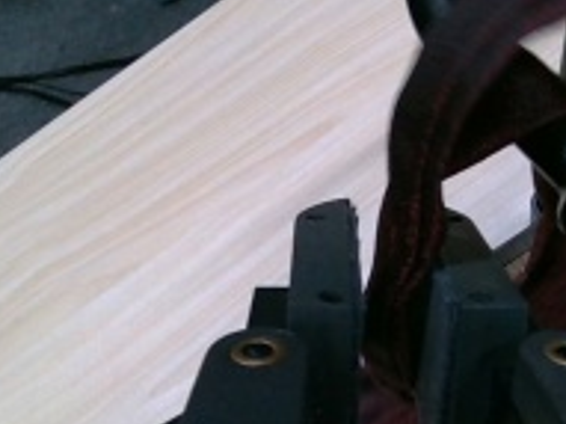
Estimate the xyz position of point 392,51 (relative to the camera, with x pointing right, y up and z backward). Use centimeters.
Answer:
(5.5, 7.8, -31.9)

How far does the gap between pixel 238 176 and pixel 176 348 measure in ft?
0.287

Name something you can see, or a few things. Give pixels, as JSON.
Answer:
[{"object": "strap", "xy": [419, 152]}]

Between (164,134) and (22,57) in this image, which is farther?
(22,57)

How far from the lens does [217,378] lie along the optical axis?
0.224 ft

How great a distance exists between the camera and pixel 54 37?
1.390m

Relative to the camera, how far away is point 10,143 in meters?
1.305

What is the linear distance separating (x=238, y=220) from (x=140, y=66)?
122mm

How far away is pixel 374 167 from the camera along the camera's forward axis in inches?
11.61

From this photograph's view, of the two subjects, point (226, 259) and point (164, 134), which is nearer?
point (226, 259)

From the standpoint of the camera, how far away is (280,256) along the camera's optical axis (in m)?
0.292

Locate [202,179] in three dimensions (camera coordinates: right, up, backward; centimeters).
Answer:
(-3.9, 1.6, -32.5)

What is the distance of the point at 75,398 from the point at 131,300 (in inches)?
1.99

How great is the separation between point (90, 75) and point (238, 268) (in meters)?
1.112

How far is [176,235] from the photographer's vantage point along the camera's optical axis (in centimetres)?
31.6

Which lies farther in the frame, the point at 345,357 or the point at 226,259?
the point at 226,259

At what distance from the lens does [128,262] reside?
319 mm

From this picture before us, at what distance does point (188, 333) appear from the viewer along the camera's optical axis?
0.955ft
